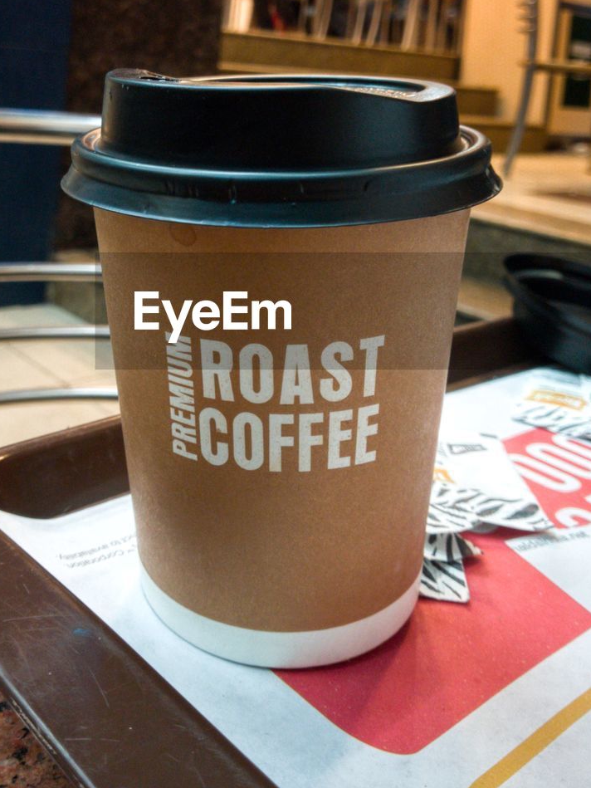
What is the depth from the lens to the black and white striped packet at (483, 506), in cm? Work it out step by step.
Edge pixels: (467, 436), (467, 603)
Physical span parallel to the image plane ≈ 9.8 cm
Span in pixels = 603 - 436 = 167 px
Focal length ≈ 870 px
Distance from the camera = focal length · physical span / span in pixels = 870 · 9.8 / 167 = 51.1 cm
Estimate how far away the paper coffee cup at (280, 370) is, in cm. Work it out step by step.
Edge pixels: (280, 75), (280, 670)
Physical span parallel to the image plane ≈ 22.6 cm
Span in pixels = 670 - 75 = 595 px
Distance from the camera = focal length · physical span / span in pixels = 870 · 22.6 / 595 = 33.0 cm
